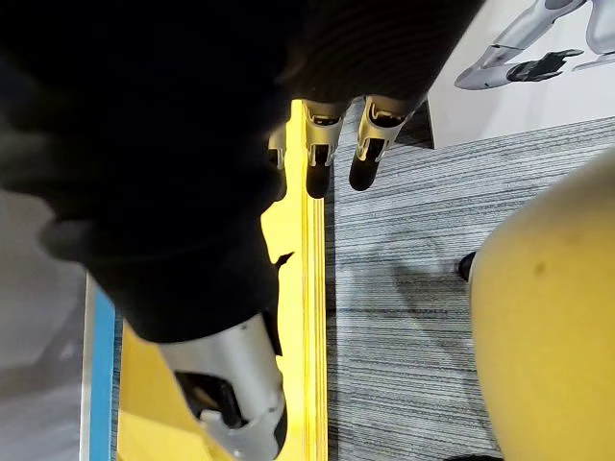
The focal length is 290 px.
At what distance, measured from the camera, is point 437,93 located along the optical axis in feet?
1.136

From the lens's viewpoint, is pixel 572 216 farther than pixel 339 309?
No

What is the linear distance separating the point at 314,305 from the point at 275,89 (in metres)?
0.376

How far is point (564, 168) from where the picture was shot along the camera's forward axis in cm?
41.4

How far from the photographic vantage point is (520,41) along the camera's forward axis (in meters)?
0.260

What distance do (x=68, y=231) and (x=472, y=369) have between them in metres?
0.539

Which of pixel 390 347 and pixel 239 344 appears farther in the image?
pixel 390 347

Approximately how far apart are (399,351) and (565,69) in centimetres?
43.5

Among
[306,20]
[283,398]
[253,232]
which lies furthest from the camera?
[283,398]

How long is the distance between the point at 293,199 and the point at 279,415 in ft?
1.183

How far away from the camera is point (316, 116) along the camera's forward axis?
14.1 cm

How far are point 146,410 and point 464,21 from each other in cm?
69.1

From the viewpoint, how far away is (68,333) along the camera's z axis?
0.716 meters

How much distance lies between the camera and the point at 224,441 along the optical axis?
101mm

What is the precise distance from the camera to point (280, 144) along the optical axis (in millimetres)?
156

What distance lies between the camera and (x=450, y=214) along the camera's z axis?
1.574ft

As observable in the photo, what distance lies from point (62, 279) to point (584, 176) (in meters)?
0.933

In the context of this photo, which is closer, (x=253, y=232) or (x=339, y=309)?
(x=253, y=232)

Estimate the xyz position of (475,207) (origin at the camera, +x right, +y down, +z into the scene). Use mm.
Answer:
(279, -54, 464)

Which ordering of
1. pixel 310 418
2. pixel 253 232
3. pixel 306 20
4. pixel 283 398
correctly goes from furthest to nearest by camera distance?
pixel 310 418 > pixel 283 398 > pixel 253 232 > pixel 306 20

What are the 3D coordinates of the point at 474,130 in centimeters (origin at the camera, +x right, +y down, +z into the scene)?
(25.8, -16.6, 43.1)

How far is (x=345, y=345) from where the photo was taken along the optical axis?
544 mm

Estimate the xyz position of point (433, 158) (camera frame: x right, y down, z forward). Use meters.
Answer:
(0.227, -0.141, 0.495)
